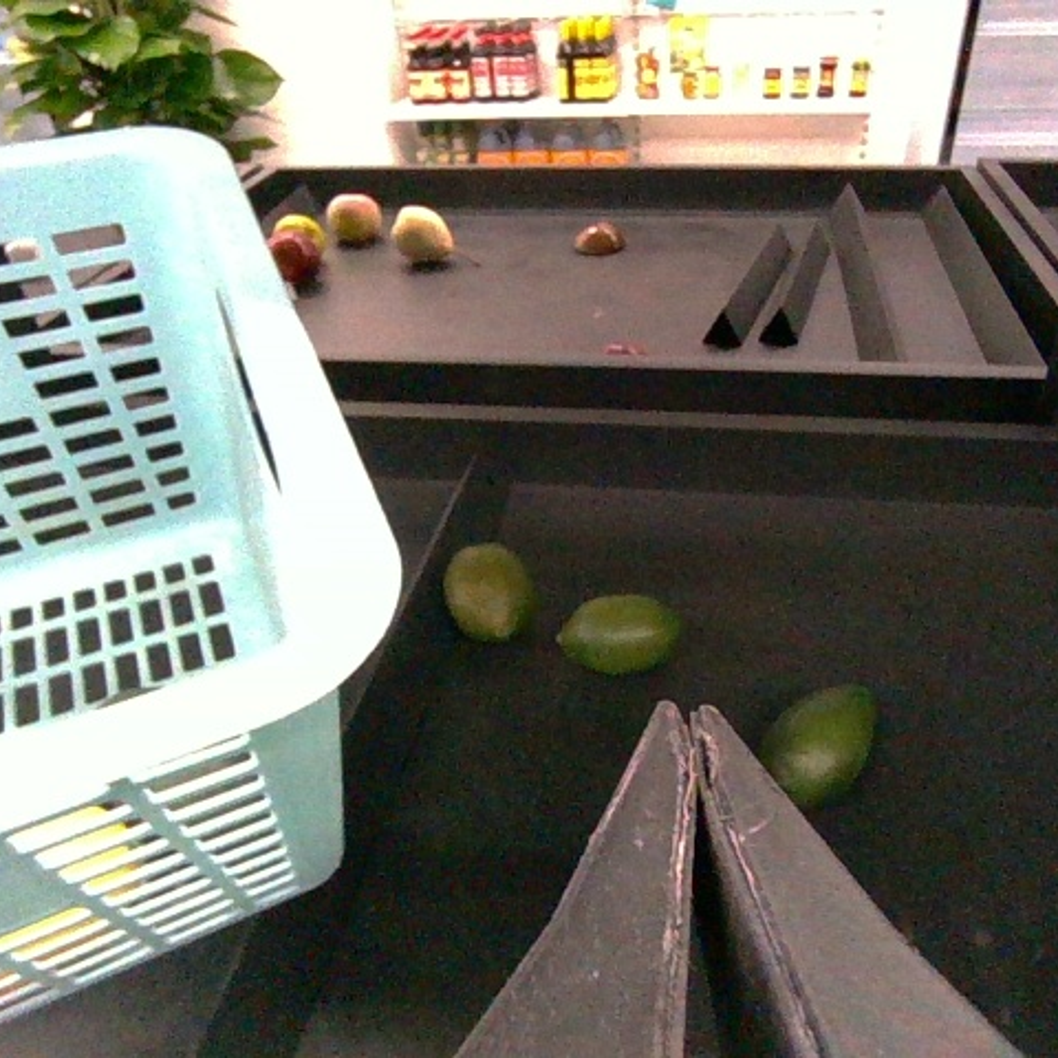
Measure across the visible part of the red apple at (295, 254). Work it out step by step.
True span ≈ 7.1 cm
Endpoints: (285, 233), (308, 280)
Span in the image = √((308 − 285)² + (280 − 233)²) = 52 px
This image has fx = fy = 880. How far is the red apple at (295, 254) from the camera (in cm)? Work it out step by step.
Depth = focal length × true span / span in the image = 880 × 7.1 / 52 = 120.2 cm
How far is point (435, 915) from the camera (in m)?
0.49
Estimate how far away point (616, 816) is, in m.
0.08
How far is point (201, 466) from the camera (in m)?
0.42
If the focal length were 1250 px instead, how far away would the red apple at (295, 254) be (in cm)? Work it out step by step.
Depth = focal length × true span / span in the image = 1250 × 7.1 / 52 = 170.7 cm
